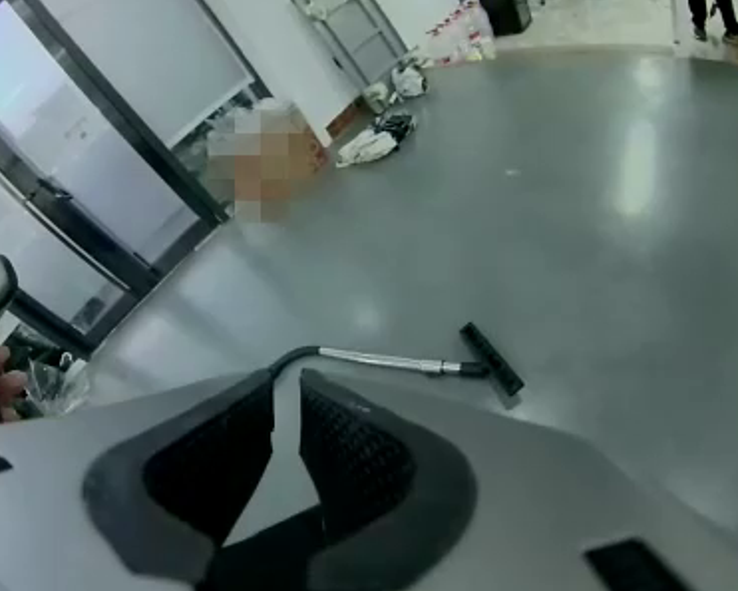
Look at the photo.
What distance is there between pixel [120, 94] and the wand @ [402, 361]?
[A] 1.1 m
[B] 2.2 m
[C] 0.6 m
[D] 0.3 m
B

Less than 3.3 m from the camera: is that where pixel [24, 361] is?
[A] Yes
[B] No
A

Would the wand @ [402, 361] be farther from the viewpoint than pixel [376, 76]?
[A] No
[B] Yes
A

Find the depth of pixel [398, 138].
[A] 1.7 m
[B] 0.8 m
A

